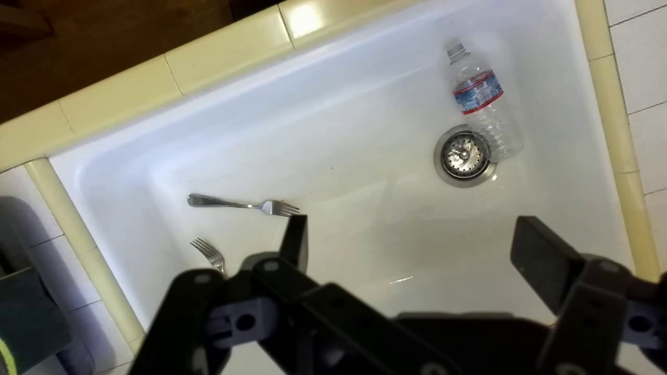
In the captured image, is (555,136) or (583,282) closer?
(583,282)

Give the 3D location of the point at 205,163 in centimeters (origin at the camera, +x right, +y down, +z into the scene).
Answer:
(-23.6, -4.7, 69.0)

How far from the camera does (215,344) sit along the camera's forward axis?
0.357ft

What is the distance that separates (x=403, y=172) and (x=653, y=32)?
1.237 ft

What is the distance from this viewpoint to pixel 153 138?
0.567m

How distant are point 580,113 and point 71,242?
0.727 metres

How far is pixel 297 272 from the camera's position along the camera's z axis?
0.113 metres

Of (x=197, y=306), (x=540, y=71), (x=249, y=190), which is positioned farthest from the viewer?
(x=249, y=190)

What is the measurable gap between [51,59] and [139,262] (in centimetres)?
130.8

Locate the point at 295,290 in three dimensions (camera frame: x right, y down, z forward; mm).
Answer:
(-11, 27, 101)

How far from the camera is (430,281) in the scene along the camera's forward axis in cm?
72.7

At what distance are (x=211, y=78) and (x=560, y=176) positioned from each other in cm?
53.4

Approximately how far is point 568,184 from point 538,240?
1.738 feet

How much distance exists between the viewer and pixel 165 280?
0.663 meters

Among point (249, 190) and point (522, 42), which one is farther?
point (249, 190)

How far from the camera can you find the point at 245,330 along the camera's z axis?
115mm

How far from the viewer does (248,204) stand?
706 millimetres

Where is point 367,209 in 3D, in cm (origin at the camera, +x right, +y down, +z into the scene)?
(5.8, 3.7, 70.2)

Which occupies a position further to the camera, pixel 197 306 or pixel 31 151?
pixel 31 151

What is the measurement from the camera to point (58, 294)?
0.553 metres

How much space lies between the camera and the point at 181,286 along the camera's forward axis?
0.105m

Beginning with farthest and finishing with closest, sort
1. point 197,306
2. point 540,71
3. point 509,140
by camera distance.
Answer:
point 509,140, point 540,71, point 197,306

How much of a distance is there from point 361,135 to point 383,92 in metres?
0.081
